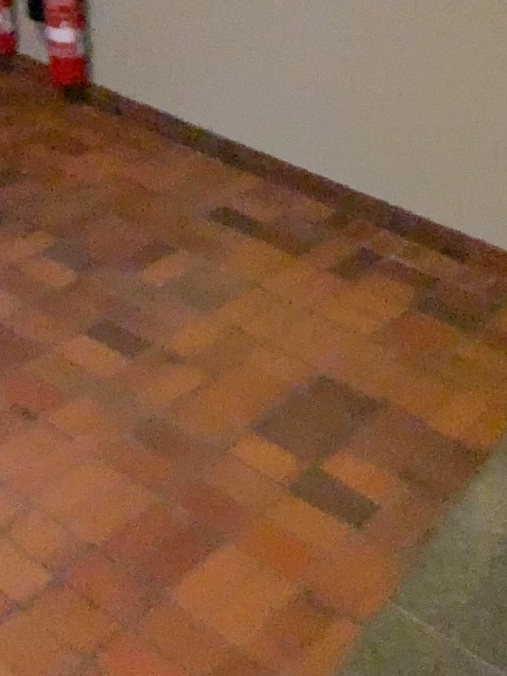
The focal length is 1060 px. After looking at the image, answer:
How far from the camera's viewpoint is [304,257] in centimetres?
320

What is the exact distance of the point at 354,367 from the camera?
277cm

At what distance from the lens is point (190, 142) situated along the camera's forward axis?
381 cm

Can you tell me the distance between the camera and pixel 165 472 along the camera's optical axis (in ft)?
8.02

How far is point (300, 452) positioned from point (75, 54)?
2099mm

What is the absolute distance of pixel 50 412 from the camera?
2.61 m

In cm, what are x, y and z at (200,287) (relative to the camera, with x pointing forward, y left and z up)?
(307, 15, 15)

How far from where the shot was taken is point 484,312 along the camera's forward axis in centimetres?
298

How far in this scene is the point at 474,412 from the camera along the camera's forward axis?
2628mm

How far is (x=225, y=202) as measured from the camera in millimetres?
3463

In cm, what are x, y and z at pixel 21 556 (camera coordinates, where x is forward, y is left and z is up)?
(223, 48, -46)

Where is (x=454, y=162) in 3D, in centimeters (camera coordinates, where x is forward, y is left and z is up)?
(317, -60, 52)

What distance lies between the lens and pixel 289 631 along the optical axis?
6.85 feet

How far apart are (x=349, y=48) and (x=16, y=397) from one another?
149cm

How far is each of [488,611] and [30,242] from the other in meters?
1.89
